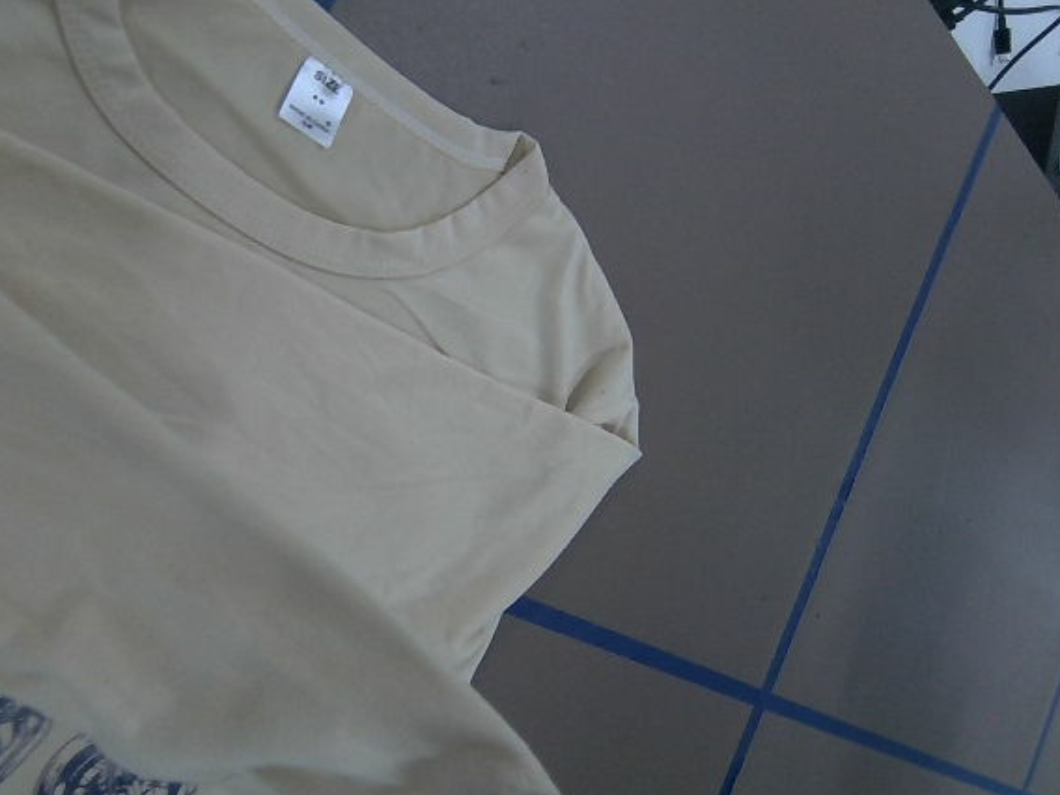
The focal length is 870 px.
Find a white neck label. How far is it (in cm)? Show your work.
Position in the image: (316, 99)
Edge pixels: (302, 131), (332, 71)
Apparent size = √((332 - 302)² + (131 - 71)²) = 67 px
True size ≈ 2.5 cm
Distance = focal length × true size / apparent size = 870 × 2.5 / 67 = 32.5 cm
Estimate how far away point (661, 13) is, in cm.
39.0
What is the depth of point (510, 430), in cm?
36.6
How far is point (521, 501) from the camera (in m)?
0.371
